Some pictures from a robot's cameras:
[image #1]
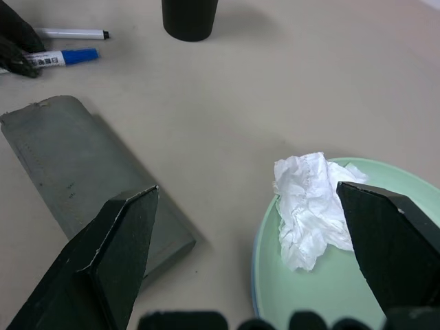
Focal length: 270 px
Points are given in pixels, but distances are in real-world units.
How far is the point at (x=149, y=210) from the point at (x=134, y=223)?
17 millimeters.
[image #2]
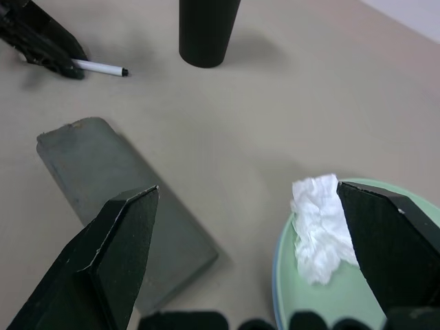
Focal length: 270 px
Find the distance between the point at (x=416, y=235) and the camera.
61 millimeters.
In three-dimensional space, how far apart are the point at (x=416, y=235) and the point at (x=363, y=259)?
24 millimeters.
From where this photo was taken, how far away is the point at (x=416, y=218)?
64 millimeters.
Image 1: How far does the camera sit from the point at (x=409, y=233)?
62 millimeters.
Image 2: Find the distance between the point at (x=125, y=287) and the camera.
67 millimeters.
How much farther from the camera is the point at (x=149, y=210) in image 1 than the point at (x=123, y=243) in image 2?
23 millimeters.
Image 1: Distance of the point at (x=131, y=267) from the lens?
70 millimeters.
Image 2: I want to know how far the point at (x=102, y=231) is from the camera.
63 millimeters.
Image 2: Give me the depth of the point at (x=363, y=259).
81 millimeters.
